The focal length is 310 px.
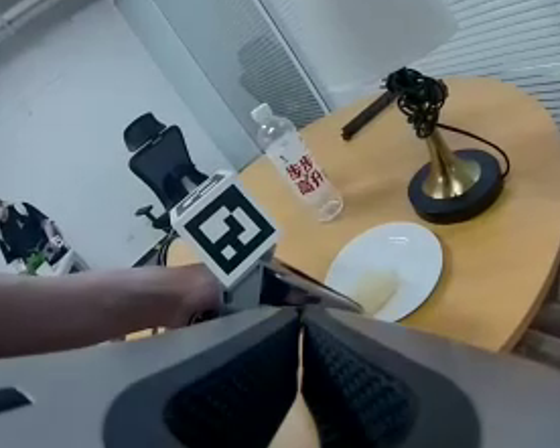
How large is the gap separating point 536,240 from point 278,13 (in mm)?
1170

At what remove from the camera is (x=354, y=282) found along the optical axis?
386 mm

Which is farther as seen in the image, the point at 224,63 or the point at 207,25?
the point at 224,63

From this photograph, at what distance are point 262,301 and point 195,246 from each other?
0.07 meters

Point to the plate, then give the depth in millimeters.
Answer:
(396, 262), 364 millimeters

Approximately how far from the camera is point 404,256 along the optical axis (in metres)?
0.36

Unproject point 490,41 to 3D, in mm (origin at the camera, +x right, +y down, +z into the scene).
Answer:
(505, -421, 548)

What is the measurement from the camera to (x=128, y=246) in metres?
3.35

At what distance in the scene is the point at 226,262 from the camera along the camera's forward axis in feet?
0.78

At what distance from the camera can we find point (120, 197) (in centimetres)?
315.6

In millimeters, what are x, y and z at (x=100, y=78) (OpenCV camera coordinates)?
(-1890, -1415, 2710)

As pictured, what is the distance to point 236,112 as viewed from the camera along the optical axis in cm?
213.3

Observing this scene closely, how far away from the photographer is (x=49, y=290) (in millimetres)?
224

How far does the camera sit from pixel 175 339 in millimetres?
83

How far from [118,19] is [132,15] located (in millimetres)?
444

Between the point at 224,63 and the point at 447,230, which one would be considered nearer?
the point at 447,230

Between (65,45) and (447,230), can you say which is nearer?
(447,230)

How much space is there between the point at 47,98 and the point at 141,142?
5.177 ft
